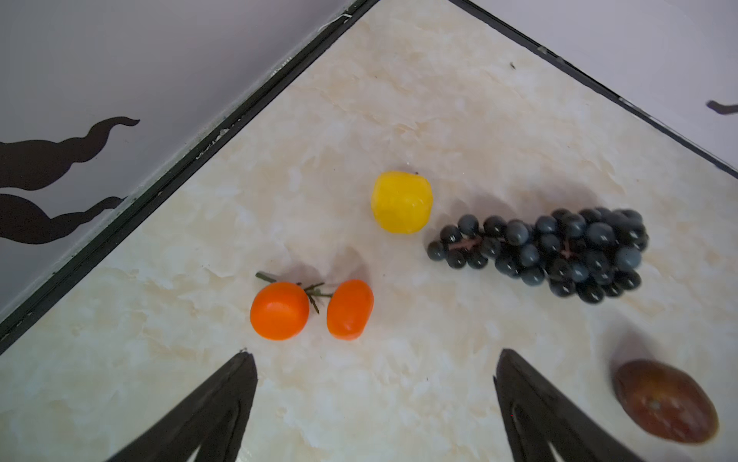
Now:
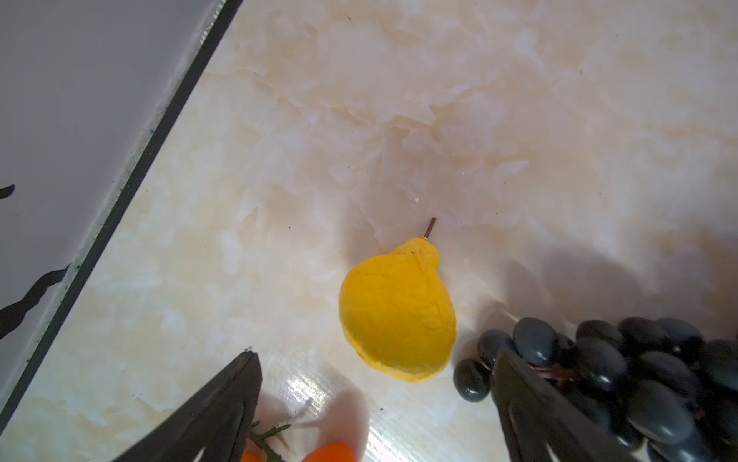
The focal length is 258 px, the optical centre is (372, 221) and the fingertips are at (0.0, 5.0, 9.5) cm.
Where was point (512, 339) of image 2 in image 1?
[457, 226]
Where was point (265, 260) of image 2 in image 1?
[317, 185]
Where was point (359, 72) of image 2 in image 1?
[379, 100]
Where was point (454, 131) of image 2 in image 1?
[427, 135]
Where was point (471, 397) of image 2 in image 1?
[437, 258]
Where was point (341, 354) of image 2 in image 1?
[361, 242]
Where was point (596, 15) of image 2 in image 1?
[489, 98]
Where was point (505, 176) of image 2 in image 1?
[451, 158]
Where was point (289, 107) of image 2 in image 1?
[340, 109]
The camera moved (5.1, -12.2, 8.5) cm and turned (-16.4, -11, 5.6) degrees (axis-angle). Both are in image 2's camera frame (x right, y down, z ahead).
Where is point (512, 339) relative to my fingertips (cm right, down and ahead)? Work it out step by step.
In image 1: (457, 226)
Lens distortion: small
Without the rotation = (457, 226) rotated by (16.4, 11, -5.6) degrees = (518, 135)
Parallax in y = 135 − 339 = -204 px
Pixels from centre = 135 − 221 = -86 px
Depth = (focal length × move down − pixels from centre × move ahead) / parallax = (258 × (-12.2) − (-86) × 8.5) / (-204) = (-3147.6 − (-731)) / (-204) = -2416.6 / (-204) = 11.8 cm
Right of the camera ≈ 6.4 cm
Down from the camera ≈ 5.1 cm
From the fingertips = (right, down, depth) − fingertips = (6.4, 5.1, 11.8) − (0.0, 5.0, 9.5) = (6.4, 0.1, 2.3) cm
Between the fingers? no
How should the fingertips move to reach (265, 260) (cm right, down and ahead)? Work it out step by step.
In image 1: (317, 185)
Lens distortion: small
Without the rotation = (317, 185) rotated by (16.4, 11, -5.6) degrees = (358, 110)
Parallax in y = 110 − 260 = -150 px
Pixels from centre = 110 − 221 = -111 px
Depth = (focal length × move down − pixels from centre × move ahead) / parallax = (258 × (-12.2) − (-111) × 8.5) / (-150) = (-3147.6 − (-943.5)) / (-150) = -2204.1 / (-150) = 14.7 cm
Right of the camera = (x − centre x) × depth / focal length = (265 − 372) × 14.7 / 258 = -6.1 cm
Down from the camera = (y − centre y) × depth / focal length = (260 − 221) × 14.7 / 258 = 2.2 cm
From the fingertips = (right, down, depth) − fingertips = (-6.1, 2.2, 14.7) − (0.0, 5.0, 9.5) = (-6.1, -2.8, 5.2) cm
Between the fingers? no
